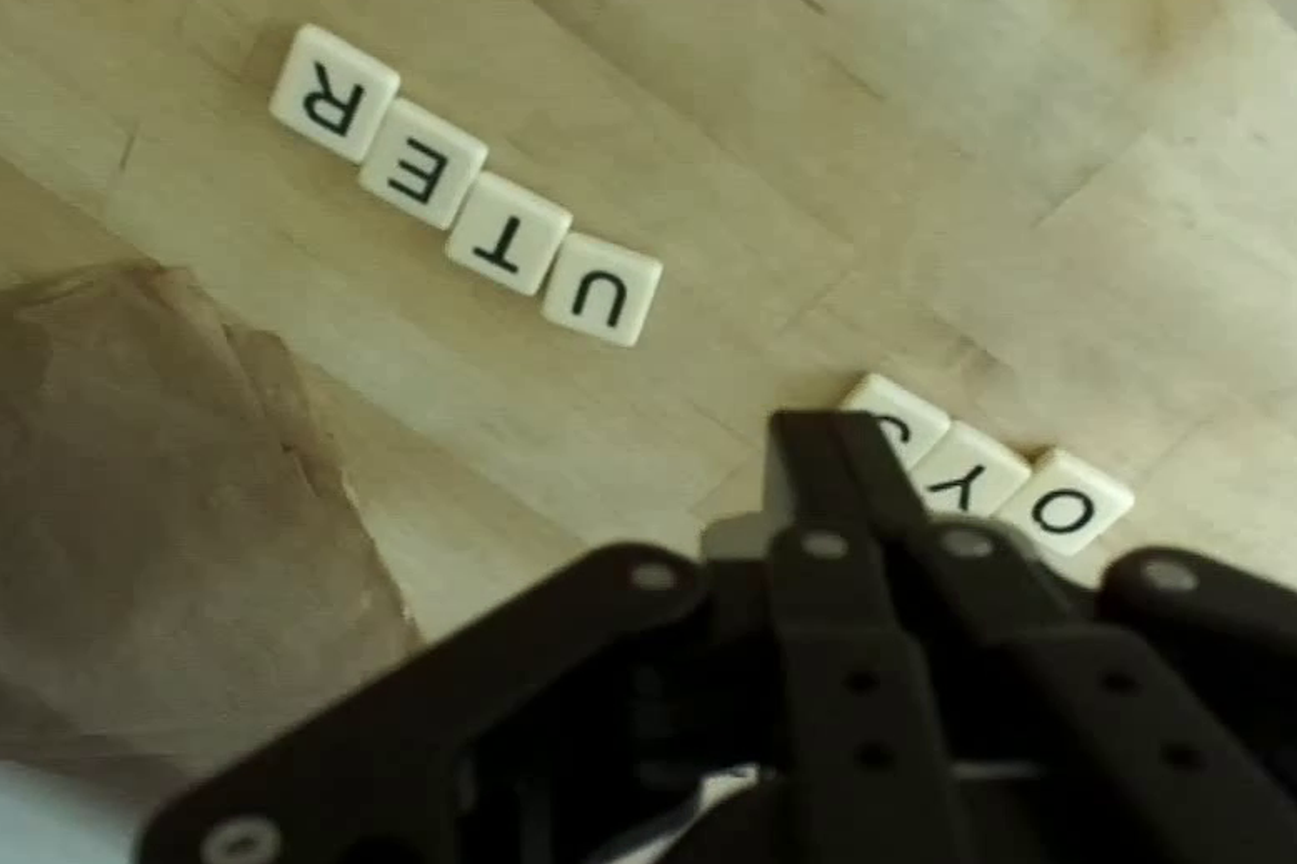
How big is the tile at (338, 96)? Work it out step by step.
Actual size ≈ 1.9 cm
Endpoints: (284, 67), (383, 120)
Size in the image = √((383 − 284)² + (120 − 67)²) = 112 px
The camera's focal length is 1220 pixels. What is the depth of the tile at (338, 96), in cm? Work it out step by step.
Distance = focal length × actual size / size in the image = 1220 × 1.9 / 112 = 20.7 cm
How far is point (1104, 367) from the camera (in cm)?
21.8
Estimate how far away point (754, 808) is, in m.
0.091
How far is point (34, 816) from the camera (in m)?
0.401
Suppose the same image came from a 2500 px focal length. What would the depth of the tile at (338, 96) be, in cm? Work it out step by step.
Distance = focal length × actual size / size in the image = 2500 × 1.9 / 112 = 42.4 cm
